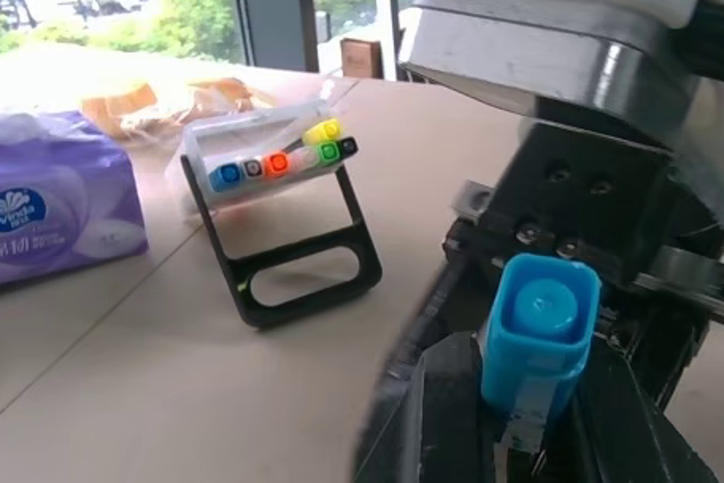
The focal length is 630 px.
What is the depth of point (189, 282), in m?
0.34
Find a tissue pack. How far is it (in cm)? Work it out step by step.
Position in the image: (40, 188)
Opposite edges: (18, 115), (46, 273)
Size in the image = √((46 - 18)² + (273 - 115)²) = 160 px
Physical size ≈ 8.1 cm
Distance = focal length × physical size / size in the image = 630 × 8.1 / 160 = 31.9 cm
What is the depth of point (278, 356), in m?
0.29
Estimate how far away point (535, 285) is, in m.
0.07
